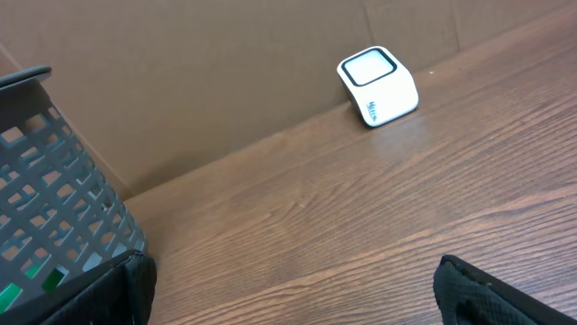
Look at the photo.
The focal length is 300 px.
The camera is separated from the scanner near (379,74) by 45.9 centimetres.
The camera is separated from pixel (169,310) by 34.2 centimetres.
The camera is separated from pixel (145,39) by 55.7 centimetres.
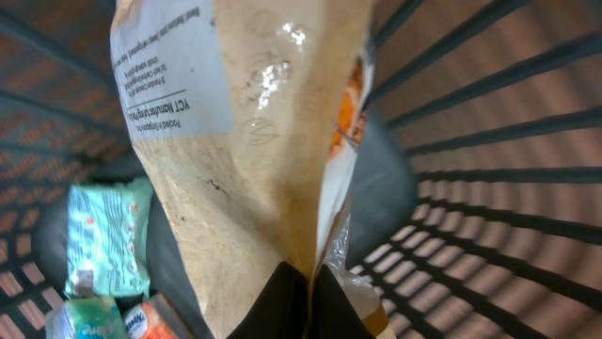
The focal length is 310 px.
The camera is separated from pixel (435,153) by 27.6 centimetres.
The camera is separated from pixel (446,85) by 21.4 centimetres.
The camera is separated from pixel (118,303) by 30.0 centimetres.
